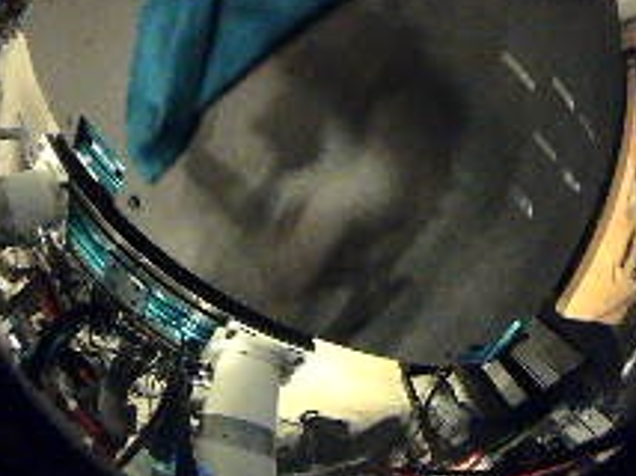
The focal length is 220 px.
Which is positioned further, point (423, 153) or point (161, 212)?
point (161, 212)

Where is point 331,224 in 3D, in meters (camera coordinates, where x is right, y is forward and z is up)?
(0.010, 0.176, 0.010)

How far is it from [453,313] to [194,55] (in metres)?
0.325

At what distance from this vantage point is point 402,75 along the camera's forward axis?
0.125 metres

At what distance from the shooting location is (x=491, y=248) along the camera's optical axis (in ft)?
0.618

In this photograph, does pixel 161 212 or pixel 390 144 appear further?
pixel 161 212

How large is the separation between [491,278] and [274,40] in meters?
0.299

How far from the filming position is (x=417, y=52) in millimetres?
115

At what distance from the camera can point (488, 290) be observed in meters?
0.211

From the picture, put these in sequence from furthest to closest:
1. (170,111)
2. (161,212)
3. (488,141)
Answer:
(161,212) > (488,141) > (170,111)

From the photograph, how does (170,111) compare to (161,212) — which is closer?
(170,111)

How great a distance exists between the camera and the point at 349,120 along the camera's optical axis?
5.57 inches

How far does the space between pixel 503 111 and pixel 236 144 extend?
0.232m

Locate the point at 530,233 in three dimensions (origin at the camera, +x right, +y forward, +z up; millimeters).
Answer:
(224, 184, -20)

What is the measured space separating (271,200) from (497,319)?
295mm

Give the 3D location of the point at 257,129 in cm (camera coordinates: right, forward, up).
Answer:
(-4.7, 14.6, 7.5)

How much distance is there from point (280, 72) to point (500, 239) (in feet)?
0.827

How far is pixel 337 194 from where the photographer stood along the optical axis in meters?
0.165

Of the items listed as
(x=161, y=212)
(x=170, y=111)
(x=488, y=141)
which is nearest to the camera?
(x=170, y=111)

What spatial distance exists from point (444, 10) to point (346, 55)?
0.335 ft

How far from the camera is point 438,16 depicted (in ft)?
0.323

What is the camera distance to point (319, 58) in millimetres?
122

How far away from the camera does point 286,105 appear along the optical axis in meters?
0.138
